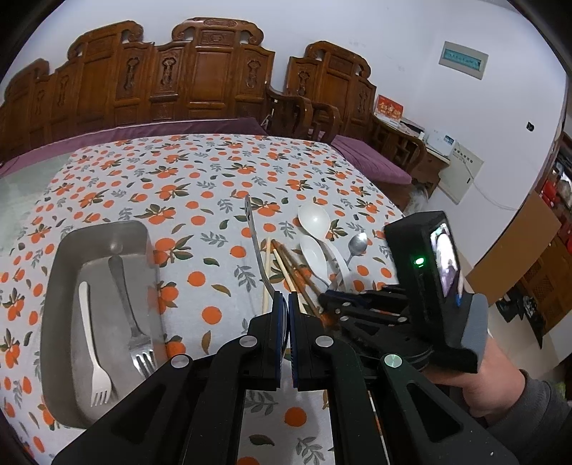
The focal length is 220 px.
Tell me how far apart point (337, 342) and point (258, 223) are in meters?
0.269

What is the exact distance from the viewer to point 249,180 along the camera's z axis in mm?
414

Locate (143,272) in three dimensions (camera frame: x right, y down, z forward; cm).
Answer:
(-16.6, 3.4, 21.8)

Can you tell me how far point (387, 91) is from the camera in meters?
1.289

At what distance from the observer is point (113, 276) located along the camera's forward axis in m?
0.198

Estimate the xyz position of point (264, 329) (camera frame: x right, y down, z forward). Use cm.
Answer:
(-0.9, 3.7, 9.0)

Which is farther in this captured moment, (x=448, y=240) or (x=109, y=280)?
(x=109, y=280)

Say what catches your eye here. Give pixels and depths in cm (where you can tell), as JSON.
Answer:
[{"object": "orange-print cloth", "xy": [200, 186], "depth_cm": 36.5}, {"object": "white fork", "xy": [89, 340]}, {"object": "steel tray", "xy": [54, 286]}, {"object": "long metal utensil", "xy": [255, 243], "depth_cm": 29.2}, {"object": "metal fork", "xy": [129, 315], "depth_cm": 17.8}, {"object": "purple cushioned bench", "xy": [372, 165], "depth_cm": 97.0}]

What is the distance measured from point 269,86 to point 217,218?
1111 millimetres

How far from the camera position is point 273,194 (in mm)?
400

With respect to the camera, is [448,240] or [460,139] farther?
[460,139]

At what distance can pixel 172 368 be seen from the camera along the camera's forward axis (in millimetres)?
60

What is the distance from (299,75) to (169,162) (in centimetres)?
113.7

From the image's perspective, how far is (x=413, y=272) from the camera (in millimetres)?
119

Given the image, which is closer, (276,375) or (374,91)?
(276,375)

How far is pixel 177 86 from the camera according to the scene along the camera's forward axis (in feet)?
2.797

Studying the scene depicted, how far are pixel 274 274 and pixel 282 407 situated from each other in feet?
0.514

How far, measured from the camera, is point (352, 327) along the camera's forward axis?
165mm
